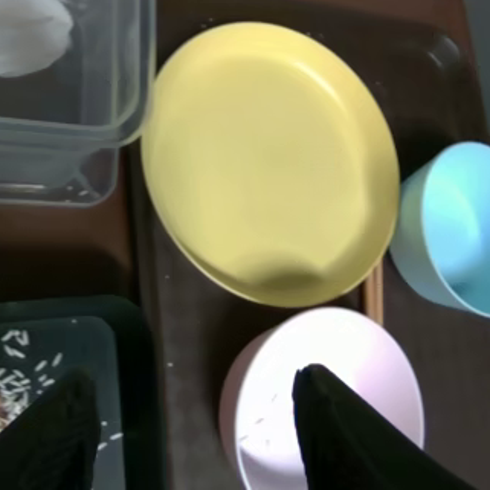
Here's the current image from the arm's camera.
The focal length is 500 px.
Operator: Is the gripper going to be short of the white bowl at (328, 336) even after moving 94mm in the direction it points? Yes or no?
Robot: Yes
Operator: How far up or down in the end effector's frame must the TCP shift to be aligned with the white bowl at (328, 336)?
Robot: 115mm down
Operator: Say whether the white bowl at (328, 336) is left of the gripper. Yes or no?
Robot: No
